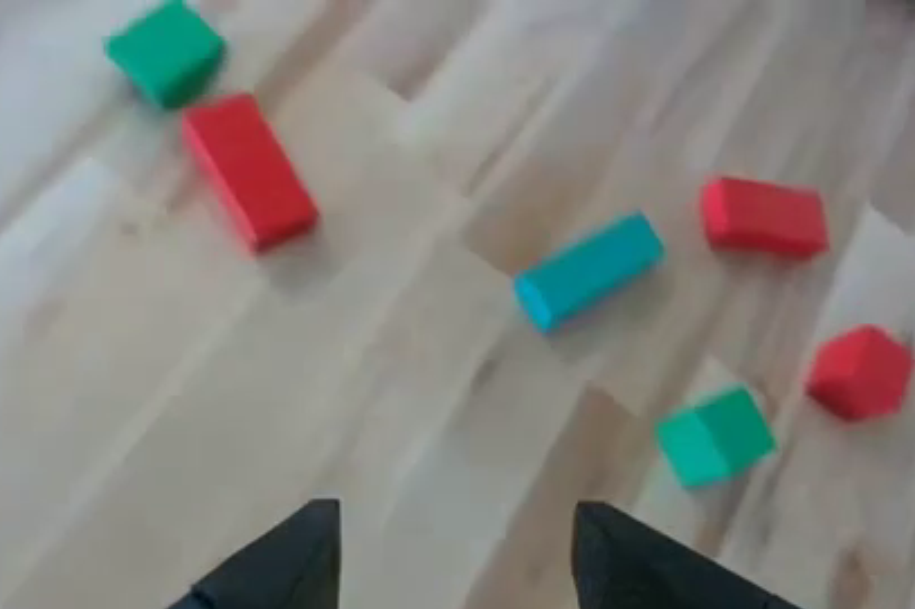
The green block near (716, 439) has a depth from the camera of 30 centimeters.
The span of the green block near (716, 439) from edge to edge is 4 centimeters.
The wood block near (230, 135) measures 3 centimeters across.
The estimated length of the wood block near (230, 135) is 6 centimeters.
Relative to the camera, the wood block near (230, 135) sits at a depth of 29 centimeters.
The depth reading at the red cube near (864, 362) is 33 centimeters.
